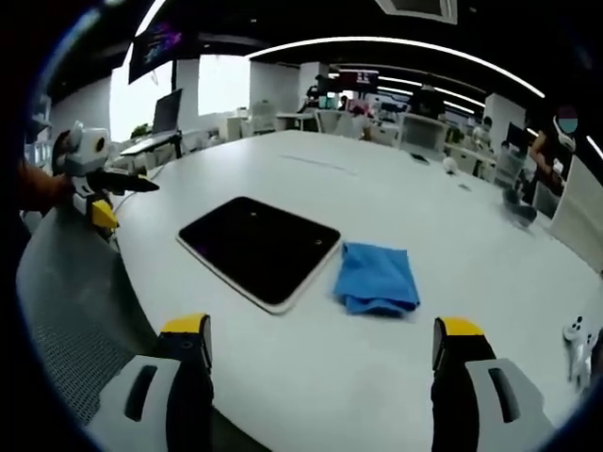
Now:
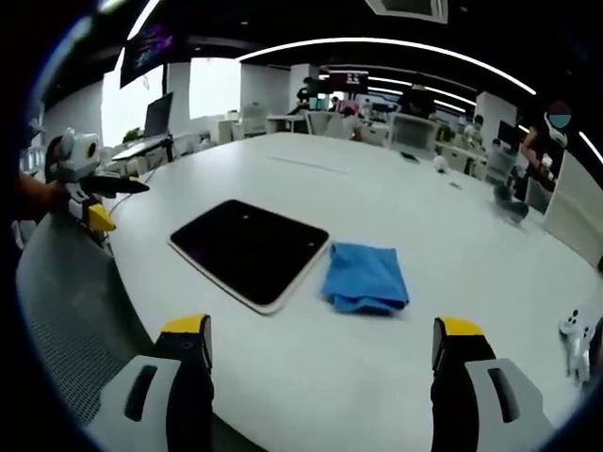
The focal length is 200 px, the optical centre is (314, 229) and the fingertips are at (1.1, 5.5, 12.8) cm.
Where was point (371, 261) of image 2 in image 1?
[383, 262]
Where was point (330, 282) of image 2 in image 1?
[341, 282]
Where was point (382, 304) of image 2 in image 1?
[393, 305]
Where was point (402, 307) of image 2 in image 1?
[413, 309]
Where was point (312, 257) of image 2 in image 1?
[323, 257]
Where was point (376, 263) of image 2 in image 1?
[387, 263]
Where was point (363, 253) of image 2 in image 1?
[374, 254]
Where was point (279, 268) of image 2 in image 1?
[289, 267]
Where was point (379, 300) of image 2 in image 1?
[390, 302]
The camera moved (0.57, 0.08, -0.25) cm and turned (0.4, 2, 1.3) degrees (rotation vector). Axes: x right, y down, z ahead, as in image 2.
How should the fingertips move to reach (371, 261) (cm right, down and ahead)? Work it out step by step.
Same point in image 1: (383, 262)
Lens distortion: small
With the camera's turn undone = (383, 262) rotated by (-0.4, -2, -1.3) degrees = (376, 262)
Shift in x = 376 - 371 = 5 px, too small to triangulate
Estimated depth ≈ 24.4 cm
Right of the camera ≈ 7.2 cm
Down from the camera ≈ 4.0 cm
From the fingertips = (right, down, depth) - fingertips = (7.2, 4.0, 24.4) - (1.1, 5.5, 12.8) = (6.1, -1.5, 11.6) cm
Between the fingers? no
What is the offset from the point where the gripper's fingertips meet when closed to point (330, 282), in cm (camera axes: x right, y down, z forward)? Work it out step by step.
Same point in image 1: (341, 282)
Lens distortion: small
With the camera's turn undone = (341, 282) rotated by (-0.4, -2, -1.3) degrees = (335, 283)
Shift in x = 335 - 330 = 5 px, too small to triangulate
Estimated depth ≈ 21.7 cm
Right of the camera = (x - centre x) * depth / focal length = (330 - 314) * 21.7 / 200 = 1.7 cm
Down from the camera = (y - centre y) * depth / focal length = (282 - 229) * 21.7 / 200 = 5.8 cm
From the fingertips = (right, down, depth) - fingertips = (1.7, 5.8, 21.7) - (1.1, 5.5, 12.8) = (0.6, 0.3, 8.9) cm
Between the fingers? no
